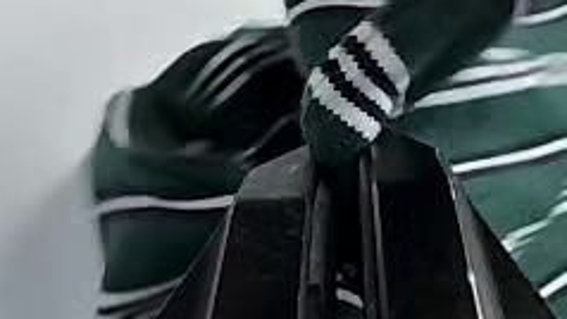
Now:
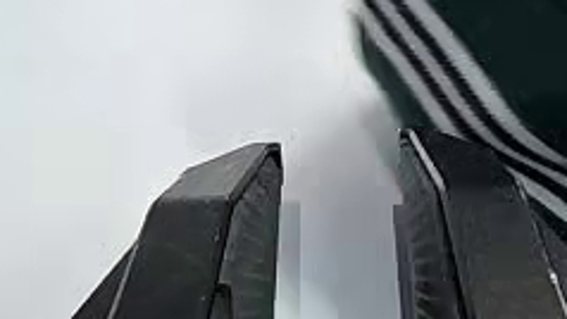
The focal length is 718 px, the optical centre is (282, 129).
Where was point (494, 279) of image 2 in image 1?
on the gripper
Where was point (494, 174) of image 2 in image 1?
on the gripper
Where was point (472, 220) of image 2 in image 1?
on the gripper
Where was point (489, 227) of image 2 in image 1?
on the gripper
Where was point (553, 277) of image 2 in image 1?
on the gripper
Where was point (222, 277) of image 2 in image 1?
on the gripper
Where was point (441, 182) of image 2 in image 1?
on the gripper
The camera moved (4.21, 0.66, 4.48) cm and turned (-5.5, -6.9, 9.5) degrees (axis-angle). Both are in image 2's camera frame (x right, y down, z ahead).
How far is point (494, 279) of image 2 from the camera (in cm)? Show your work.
Same point in image 1: it moves with the camera, so can't triangulate
Depth by eye ~ 6.5 cm
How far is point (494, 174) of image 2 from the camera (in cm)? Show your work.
Same point in image 1: it moves with the camera, so can't triangulate
Depth by eye ~ 7.9 cm
